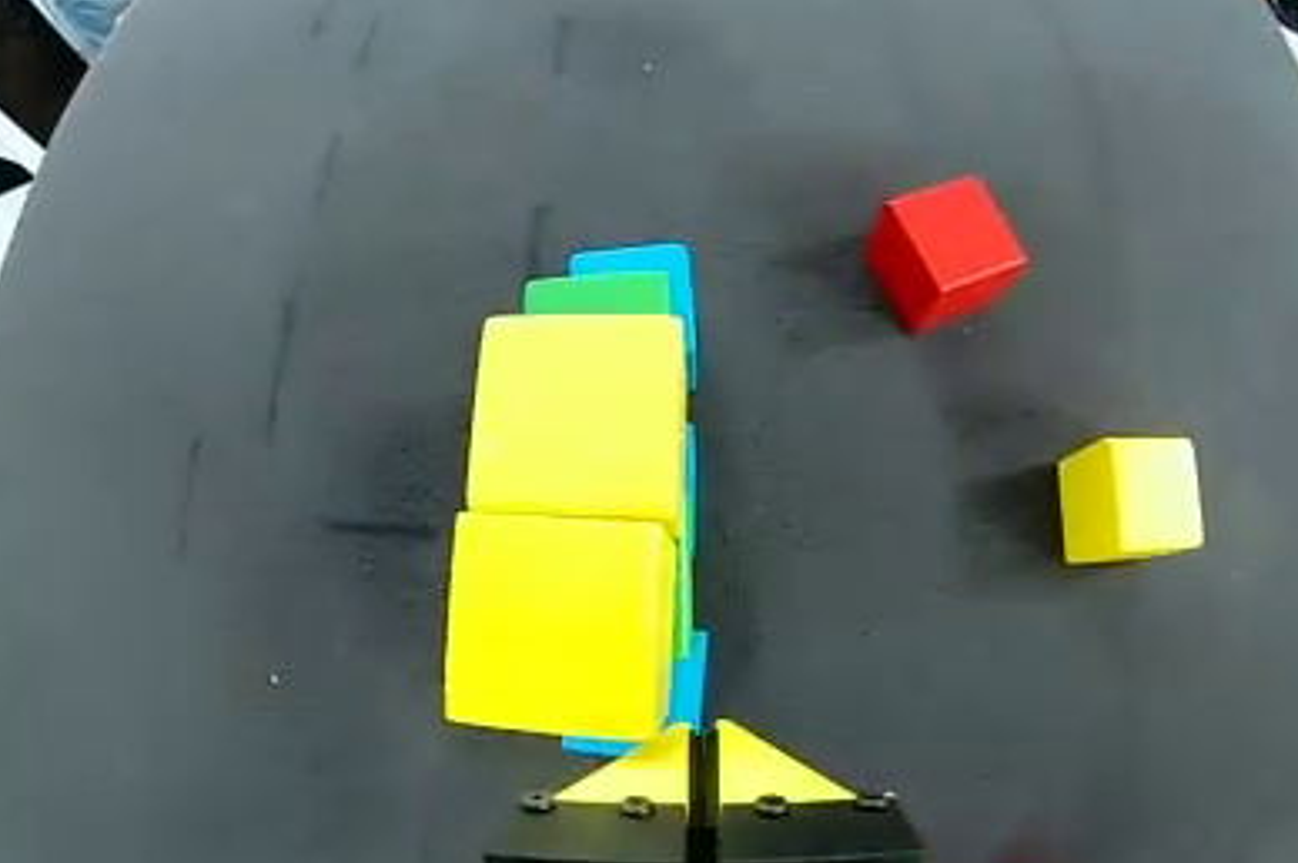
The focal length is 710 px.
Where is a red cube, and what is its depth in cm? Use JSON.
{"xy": [948, 255], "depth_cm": 17.1}
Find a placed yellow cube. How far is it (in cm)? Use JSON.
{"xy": [577, 433], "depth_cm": 9.8}
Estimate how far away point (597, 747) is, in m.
0.144
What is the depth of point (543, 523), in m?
0.095
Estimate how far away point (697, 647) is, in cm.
15.4
